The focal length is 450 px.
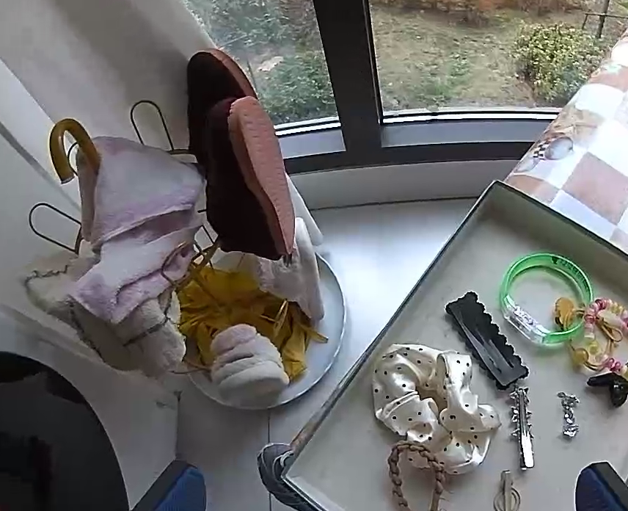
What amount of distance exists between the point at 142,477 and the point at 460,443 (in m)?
0.67

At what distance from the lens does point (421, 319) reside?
1.141 feet

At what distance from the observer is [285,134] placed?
3.339 feet

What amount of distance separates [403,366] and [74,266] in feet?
1.48

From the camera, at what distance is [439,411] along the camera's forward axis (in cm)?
28.9

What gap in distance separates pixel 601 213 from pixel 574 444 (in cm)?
21.6

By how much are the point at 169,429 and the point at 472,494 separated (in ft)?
2.47

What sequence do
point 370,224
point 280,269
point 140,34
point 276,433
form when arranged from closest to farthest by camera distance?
point 140,34
point 280,269
point 276,433
point 370,224

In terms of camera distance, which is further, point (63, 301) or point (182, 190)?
point (182, 190)

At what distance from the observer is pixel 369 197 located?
1.08 meters

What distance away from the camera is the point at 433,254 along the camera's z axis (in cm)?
100.7

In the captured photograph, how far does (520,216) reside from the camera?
1.174 ft

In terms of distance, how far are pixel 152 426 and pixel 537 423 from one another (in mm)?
737

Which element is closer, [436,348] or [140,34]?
[436,348]

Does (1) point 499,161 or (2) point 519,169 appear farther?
(1) point 499,161

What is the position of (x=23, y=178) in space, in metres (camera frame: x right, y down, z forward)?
(-0.429, -0.131, 0.564)

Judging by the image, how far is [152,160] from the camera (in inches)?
23.11

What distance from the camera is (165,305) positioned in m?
0.51

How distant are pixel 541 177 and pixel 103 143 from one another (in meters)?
0.51

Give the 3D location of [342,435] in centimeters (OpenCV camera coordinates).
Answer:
(2.0, 13.4, 31.9)

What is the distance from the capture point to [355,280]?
1.01 meters

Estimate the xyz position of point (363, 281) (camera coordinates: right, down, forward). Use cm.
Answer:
(11.1, 5.8, 100.9)

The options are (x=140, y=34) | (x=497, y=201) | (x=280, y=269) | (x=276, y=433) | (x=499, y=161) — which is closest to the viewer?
(x=497, y=201)
